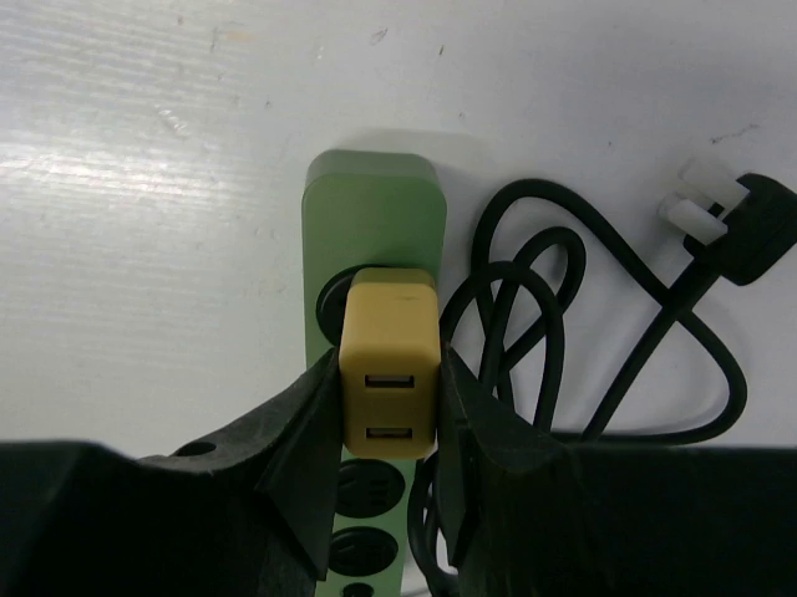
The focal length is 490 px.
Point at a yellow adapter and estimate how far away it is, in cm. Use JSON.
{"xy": [389, 361], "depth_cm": 12.0}
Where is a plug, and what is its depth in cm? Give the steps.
Position in the image: (737, 223)
Edge pixels: (704, 263), (758, 174)
Size in pixels = √((758 − 704)² + (263 − 174)²) = 104 px
Physical size ≈ 3.6 cm
Distance from the camera = focal length × physical size / size in pixels = 490 × 3.6 / 104 = 17.0 cm
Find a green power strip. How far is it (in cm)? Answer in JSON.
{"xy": [371, 205], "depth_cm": 14.8}
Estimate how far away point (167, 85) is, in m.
0.152
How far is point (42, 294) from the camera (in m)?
0.185
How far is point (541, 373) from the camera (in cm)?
22.4
